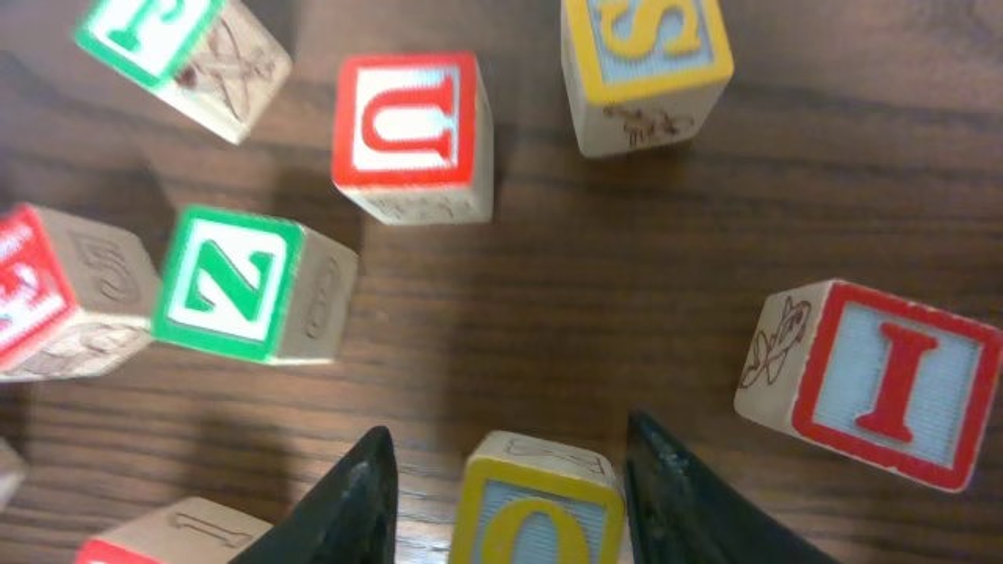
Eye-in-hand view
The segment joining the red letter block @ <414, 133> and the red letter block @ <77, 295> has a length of 0.083 m.
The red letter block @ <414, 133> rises 0.031 m from the work surface.
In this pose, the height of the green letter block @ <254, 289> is 0.030 m.
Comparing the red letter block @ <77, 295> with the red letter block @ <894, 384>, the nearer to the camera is the red letter block @ <894, 384>.
